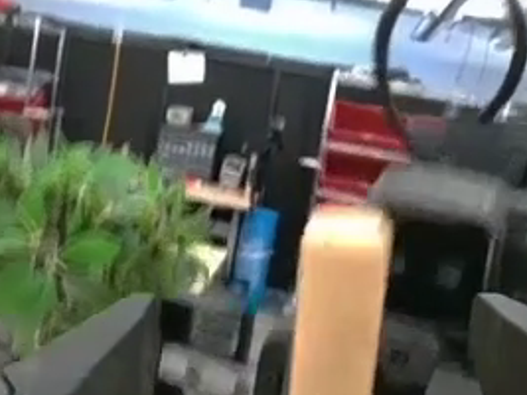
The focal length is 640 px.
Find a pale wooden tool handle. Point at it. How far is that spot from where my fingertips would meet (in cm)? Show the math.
Where the fingertips would meet: at (321, 328), depth ≈ 11.0 cm
Pale wooden tool handle: at (346, 241), depth ≈ 11.9 cm
Ahead = object depth − fingertip depth = 11.9 − 11.0 = 0.9 cm
Right of the fingertips ≈ 0.6 cm
Down from the fingertips ≈ -1.4 cm
Straight-line distance = √(ahead² + right² + down²) = √(0.9² + 0.6² + (-1.4)²) = 1.8 cm
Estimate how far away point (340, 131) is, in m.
4.720
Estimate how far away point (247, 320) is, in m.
0.244
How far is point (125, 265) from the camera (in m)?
0.503
